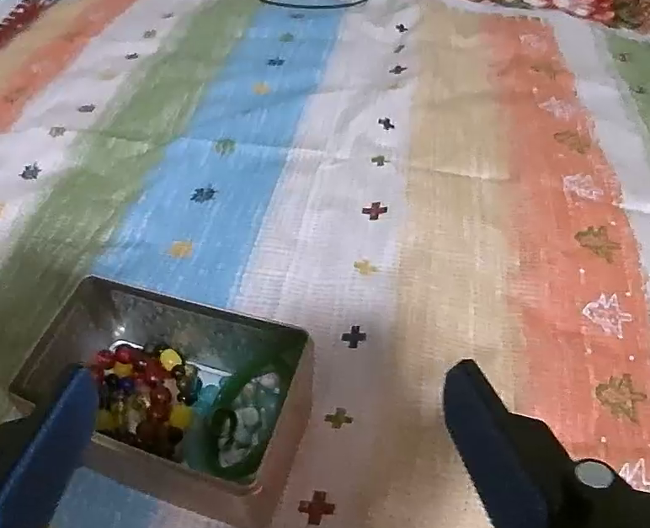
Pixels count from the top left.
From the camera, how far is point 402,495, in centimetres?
~25.7 centimetres
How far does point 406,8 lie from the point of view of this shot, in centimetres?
~65.7 centimetres
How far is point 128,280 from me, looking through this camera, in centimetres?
~35.8 centimetres
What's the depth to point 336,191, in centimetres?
~41.6 centimetres
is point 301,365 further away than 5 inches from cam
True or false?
true
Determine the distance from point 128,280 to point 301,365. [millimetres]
~176 millimetres
